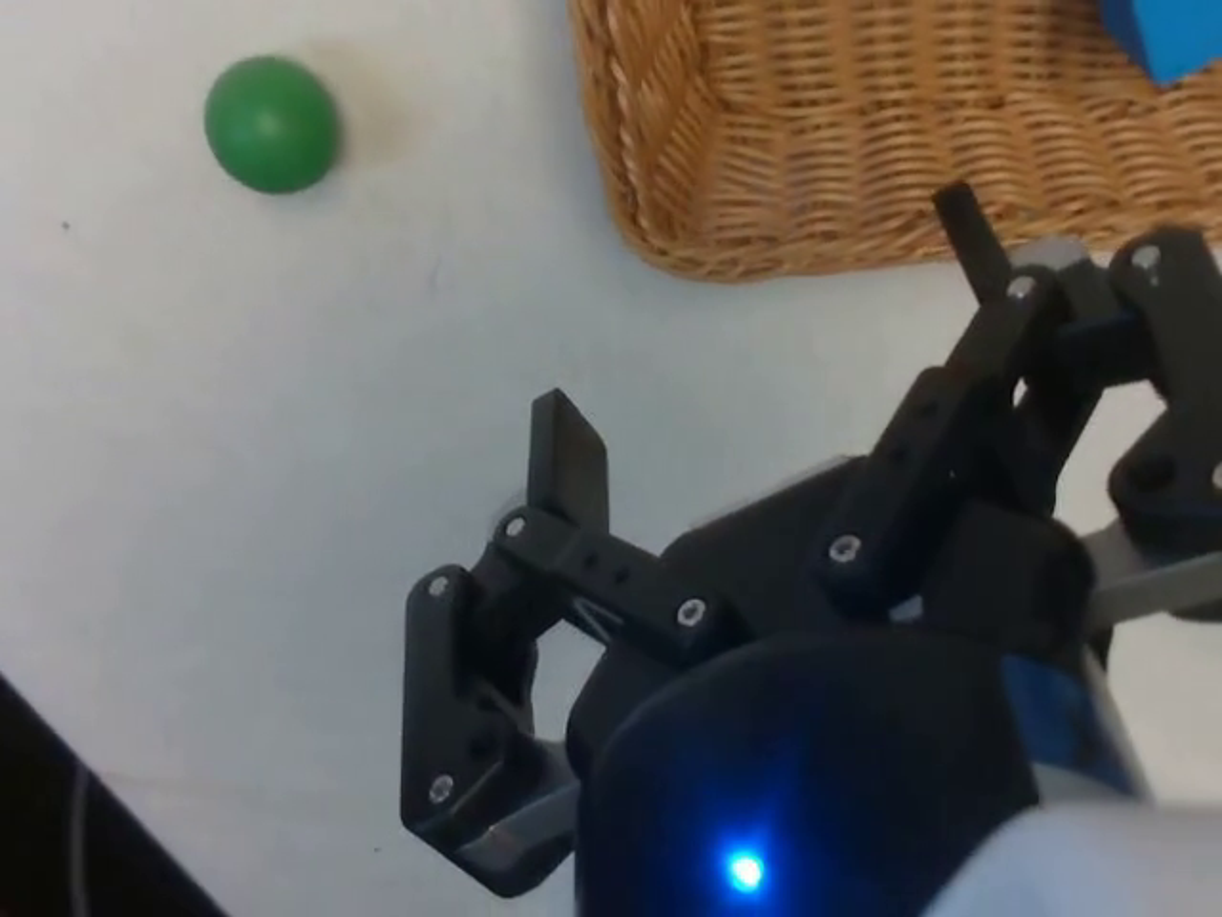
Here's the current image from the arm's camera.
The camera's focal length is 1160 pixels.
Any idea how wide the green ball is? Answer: 43 millimetres
